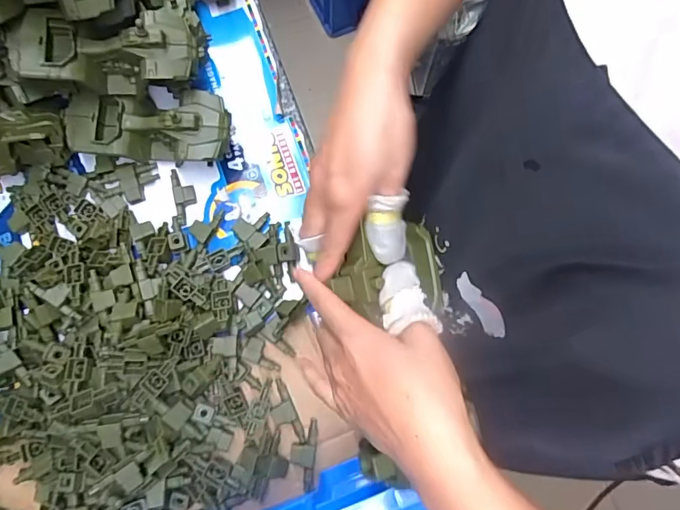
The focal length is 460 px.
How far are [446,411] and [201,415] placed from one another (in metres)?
0.298

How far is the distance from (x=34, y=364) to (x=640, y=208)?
0.555 metres

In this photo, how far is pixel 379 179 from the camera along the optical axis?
279 mm

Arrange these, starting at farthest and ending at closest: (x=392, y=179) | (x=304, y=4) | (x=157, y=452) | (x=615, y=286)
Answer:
(x=304, y=4) → (x=157, y=452) → (x=392, y=179) → (x=615, y=286)

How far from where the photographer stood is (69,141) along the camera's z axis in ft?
1.582

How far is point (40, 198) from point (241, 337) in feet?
0.936

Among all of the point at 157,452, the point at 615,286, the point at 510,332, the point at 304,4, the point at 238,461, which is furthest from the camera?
the point at 304,4

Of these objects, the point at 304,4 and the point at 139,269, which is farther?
the point at 304,4

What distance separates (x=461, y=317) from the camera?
299mm

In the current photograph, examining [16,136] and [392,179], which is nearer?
[392,179]

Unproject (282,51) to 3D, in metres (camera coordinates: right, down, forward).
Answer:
(-0.158, -0.556, 1.252)

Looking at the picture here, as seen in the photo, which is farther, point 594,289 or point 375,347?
point 375,347

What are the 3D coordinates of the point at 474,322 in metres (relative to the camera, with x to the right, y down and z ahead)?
(0.082, 0.041, 0.289)

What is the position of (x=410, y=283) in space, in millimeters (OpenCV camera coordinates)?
(43, 18, 288)

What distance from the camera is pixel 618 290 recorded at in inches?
7.09

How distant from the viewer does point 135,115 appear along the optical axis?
0.496m

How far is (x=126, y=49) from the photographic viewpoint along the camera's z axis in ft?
1.455

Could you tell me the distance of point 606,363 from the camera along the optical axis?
0.185 metres

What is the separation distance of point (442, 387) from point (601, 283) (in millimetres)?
98

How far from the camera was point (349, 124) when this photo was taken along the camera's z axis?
27.2 centimetres

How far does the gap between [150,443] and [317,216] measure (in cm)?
30.1

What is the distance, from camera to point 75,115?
483mm

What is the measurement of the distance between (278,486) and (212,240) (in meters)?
0.279
